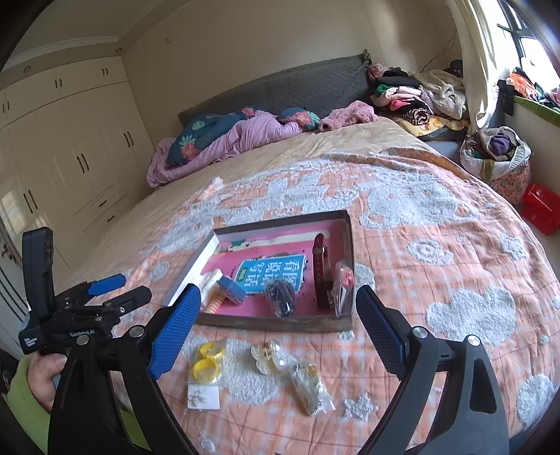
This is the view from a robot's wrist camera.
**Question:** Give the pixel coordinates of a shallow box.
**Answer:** (277, 320)

